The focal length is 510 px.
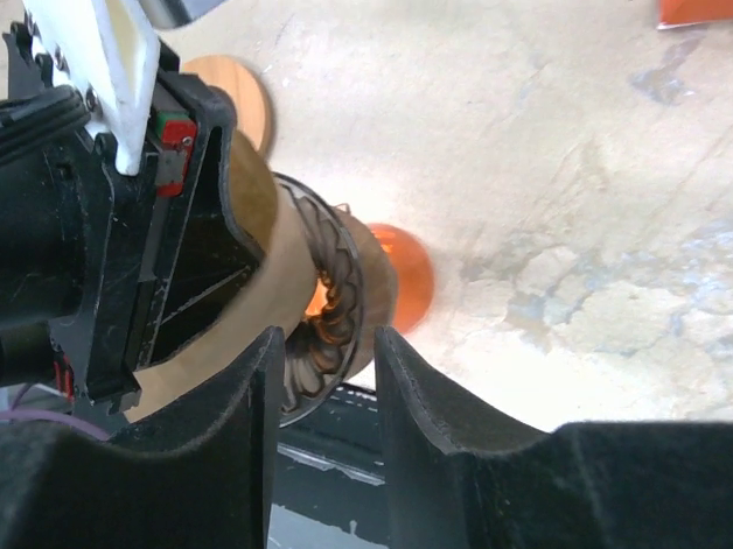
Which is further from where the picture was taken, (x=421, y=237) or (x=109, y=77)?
(x=421, y=237)

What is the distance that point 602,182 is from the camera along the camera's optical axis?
34.8 centimetres

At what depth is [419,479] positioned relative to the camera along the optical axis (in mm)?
72

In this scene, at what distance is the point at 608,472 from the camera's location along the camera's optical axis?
0.107ft

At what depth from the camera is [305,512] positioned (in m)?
0.40

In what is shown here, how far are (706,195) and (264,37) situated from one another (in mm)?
348

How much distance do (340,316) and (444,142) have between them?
217mm

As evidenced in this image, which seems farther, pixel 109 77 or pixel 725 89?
pixel 725 89

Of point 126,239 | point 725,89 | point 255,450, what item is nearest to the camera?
point 255,450

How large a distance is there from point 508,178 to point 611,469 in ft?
1.16

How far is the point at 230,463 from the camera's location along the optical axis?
2.74 inches

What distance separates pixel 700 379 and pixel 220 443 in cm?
35.3

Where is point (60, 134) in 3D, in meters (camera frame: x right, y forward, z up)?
(-0.070, 0.111, 0.032)

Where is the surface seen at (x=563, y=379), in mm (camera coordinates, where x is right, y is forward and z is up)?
(134, 355, -72)

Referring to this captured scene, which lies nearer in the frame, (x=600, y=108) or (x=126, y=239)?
(x=126, y=239)

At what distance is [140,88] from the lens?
10.2 cm

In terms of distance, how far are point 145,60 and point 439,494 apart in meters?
0.10

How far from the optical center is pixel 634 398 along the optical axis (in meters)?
0.34

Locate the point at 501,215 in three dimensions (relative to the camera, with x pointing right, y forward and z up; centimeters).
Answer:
(9.5, 36.8, 4.2)

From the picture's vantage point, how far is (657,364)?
0.34 m

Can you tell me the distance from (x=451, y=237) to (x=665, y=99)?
0.527 ft

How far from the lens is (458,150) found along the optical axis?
14.84 inches

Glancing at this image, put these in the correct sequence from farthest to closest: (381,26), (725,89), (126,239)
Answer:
(381,26) > (725,89) > (126,239)
